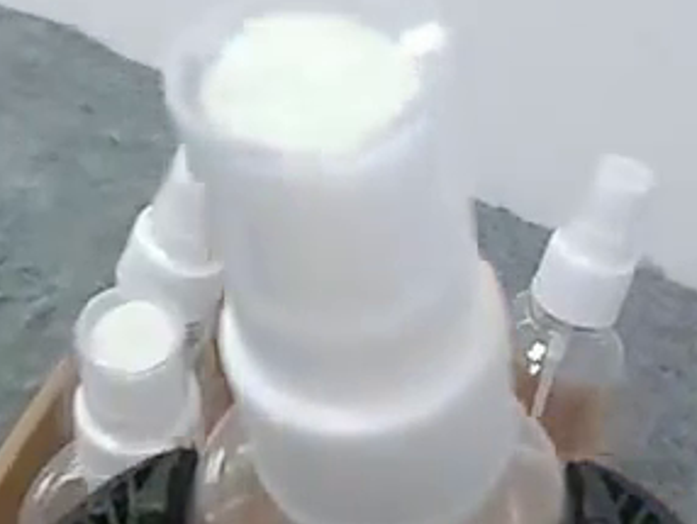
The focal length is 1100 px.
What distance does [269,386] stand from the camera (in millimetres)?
96

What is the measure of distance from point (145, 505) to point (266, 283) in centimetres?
4.1

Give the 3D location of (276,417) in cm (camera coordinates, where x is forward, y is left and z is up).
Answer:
(9.6, 0.6, -1.4)

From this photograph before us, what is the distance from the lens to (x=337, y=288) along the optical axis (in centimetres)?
8.4

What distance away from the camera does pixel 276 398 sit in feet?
0.315

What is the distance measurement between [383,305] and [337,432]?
1.5 centimetres

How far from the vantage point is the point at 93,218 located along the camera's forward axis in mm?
484

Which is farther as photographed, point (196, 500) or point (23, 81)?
point (23, 81)

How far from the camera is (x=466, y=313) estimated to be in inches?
3.71

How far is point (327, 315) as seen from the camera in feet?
0.283

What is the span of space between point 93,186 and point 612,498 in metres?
0.412

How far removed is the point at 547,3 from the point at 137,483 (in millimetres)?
424

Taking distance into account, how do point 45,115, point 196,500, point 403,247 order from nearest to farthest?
point 403,247
point 196,500
point 45,115

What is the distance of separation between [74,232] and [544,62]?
0.230 meters

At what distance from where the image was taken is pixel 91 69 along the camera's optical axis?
1.901ft

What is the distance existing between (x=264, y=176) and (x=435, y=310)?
21mm

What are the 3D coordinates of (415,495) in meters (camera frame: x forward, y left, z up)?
(0.105, -0.006, -0.022)

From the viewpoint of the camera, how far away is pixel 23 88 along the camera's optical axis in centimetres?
55.3

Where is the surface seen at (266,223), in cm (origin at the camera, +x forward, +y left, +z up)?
(8.0, 0.6, 0.3)

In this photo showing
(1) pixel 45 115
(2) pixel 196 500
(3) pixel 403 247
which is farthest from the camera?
(1) pixel 45 115

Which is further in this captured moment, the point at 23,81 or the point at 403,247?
the point at 23,81

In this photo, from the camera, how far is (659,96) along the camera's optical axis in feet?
1.675
